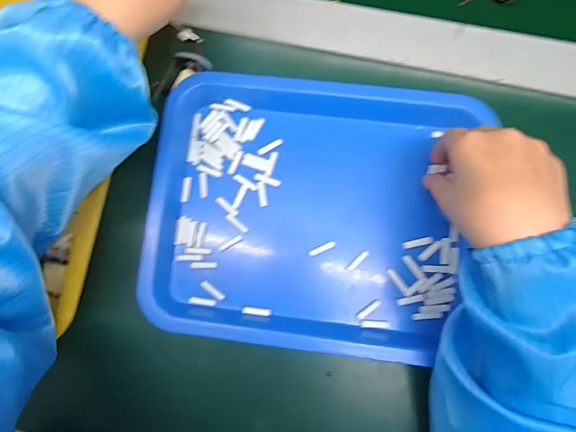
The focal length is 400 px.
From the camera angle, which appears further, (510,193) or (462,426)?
(462,426)

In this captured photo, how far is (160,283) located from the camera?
1.107ft

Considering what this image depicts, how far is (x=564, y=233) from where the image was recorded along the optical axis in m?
0.234

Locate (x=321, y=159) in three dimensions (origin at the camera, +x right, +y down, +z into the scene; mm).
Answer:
(29, -51, 367)

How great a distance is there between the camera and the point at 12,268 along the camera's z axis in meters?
0.232

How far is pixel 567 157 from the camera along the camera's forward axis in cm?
39.8

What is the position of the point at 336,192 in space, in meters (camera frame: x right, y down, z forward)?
(0.043, -0.021, 0.369)

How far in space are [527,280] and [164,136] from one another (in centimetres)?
28.1

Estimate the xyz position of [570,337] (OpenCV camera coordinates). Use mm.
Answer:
(147, 64, 226)

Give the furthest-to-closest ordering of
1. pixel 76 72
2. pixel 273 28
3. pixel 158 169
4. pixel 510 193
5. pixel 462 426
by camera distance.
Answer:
pixel 273 28 → pixel 158 169 → pixel 462 426 → pixel 510 193 → pixel 76 72

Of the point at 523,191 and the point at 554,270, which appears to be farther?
the point at 523,191

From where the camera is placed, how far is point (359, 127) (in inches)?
14.52

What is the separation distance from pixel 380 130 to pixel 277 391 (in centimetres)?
25.9

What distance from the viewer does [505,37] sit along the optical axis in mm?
389

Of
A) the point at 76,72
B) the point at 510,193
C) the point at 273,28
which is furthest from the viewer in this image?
the point at 273,28

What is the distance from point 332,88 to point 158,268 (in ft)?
0.728

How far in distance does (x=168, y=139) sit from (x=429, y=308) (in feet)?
0.871

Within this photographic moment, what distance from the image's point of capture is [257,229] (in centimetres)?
35.9

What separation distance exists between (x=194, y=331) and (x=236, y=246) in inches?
3.14

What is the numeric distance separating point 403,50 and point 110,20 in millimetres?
273

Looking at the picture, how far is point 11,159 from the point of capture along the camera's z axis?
8.53 inches

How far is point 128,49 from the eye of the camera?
9.23 inches
